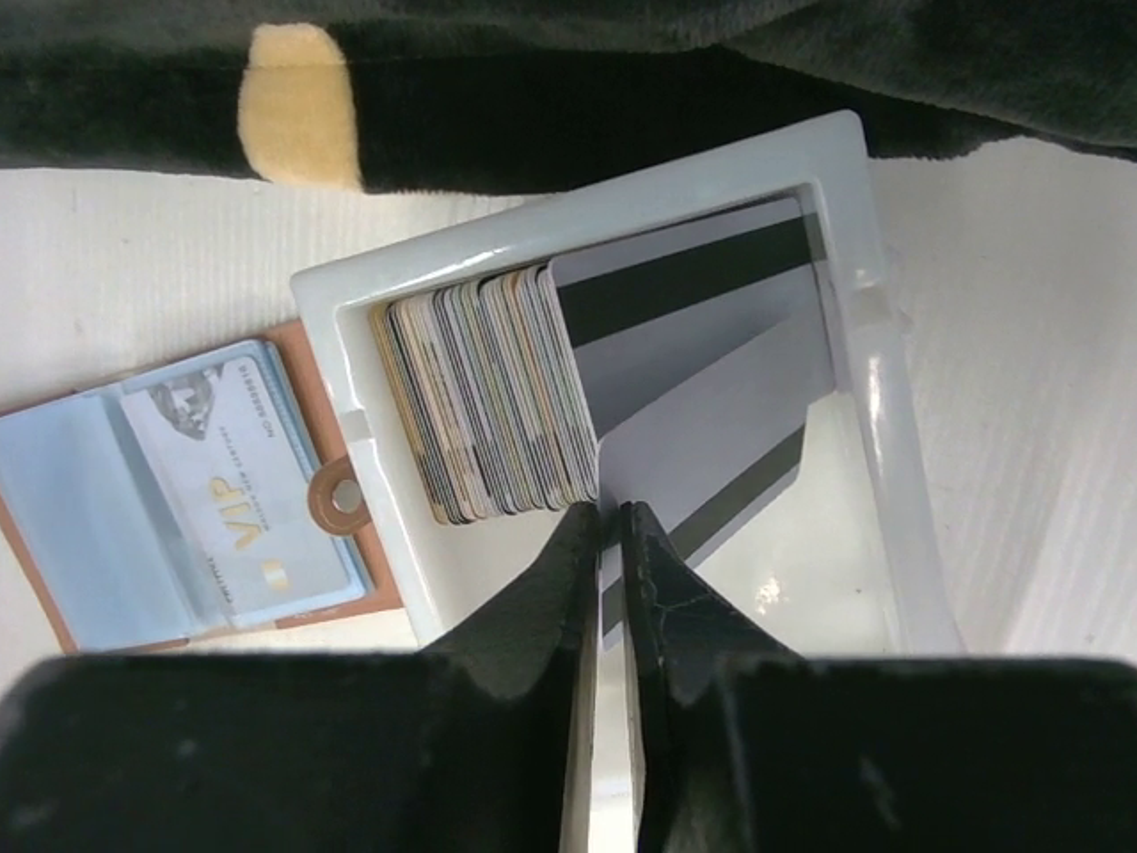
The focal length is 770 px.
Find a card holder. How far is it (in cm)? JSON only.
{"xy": [173, 551], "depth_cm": 27.4}
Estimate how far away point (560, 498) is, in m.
0.17
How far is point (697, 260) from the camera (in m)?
0.17
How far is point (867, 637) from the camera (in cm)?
24.3
